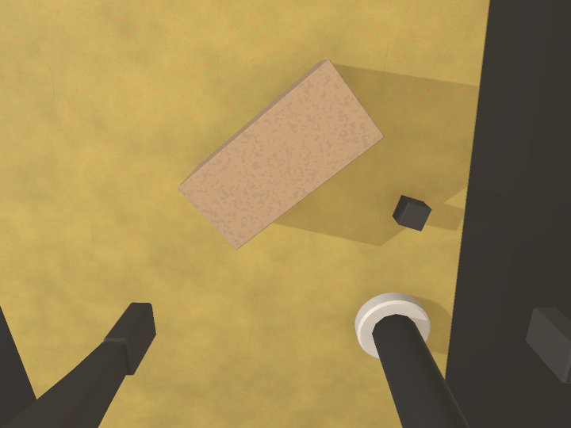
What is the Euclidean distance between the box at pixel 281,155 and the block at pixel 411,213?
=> 167 mm
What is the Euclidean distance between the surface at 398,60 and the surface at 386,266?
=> 229 mm
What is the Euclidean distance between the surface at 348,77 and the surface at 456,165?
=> 151 mm
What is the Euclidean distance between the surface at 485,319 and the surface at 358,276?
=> 1444 mm
